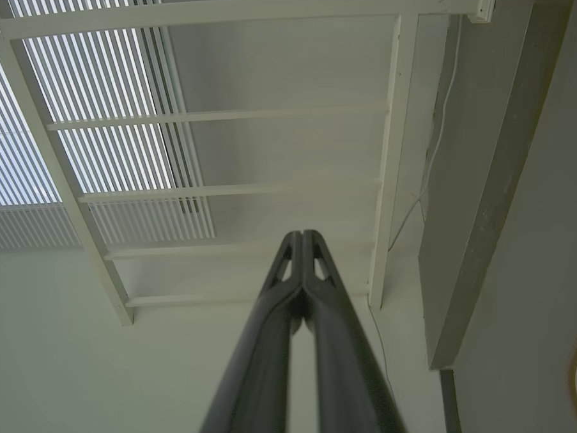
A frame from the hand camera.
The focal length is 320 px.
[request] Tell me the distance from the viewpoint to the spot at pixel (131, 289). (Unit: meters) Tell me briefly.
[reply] I'd estimate 1.101m.
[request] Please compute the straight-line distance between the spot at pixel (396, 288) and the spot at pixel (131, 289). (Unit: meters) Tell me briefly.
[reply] Somewhere around 0.929m.
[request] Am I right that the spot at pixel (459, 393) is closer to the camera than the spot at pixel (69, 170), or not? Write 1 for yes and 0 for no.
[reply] 0
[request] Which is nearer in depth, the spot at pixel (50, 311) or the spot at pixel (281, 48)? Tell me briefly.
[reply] Closer: the spot at pixel (281, 48)
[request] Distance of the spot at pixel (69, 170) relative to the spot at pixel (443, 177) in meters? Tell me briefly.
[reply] Roughly 1.026m.
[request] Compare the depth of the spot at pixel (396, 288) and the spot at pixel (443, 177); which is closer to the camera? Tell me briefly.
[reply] The spot at pixel (443, 177) is closest.
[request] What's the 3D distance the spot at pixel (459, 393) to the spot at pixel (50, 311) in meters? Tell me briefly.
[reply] 1.458m
